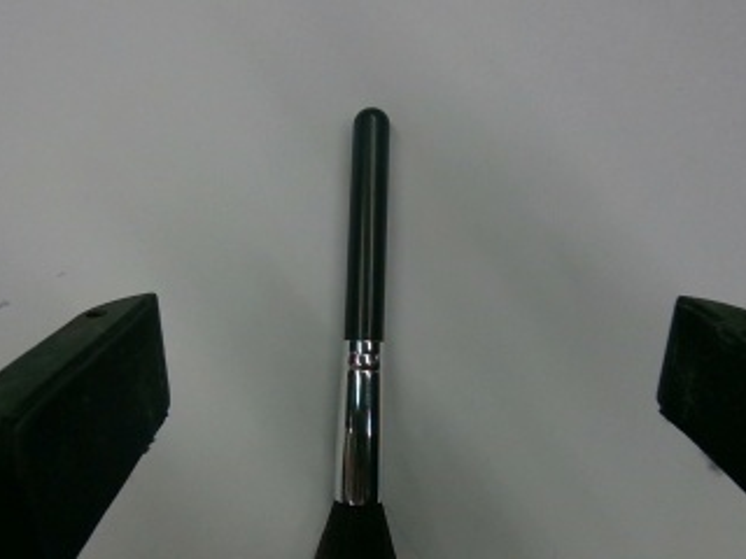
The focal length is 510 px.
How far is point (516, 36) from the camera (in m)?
0.180
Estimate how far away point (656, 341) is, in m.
0.170
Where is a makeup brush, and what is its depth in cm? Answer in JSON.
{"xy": [367, 532], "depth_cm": 13.8}
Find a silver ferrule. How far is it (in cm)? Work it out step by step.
Pixel: (360, 425)
Edge pixels: (359, 341), (359, 504)
Apparent size = 504 - 341 = 163 px
Real size ≈ 4.6 cm
Depth = focal length * real size / apparent size = 510 * 4.6 / 163 = 14.4 cm
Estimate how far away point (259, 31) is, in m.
0.169
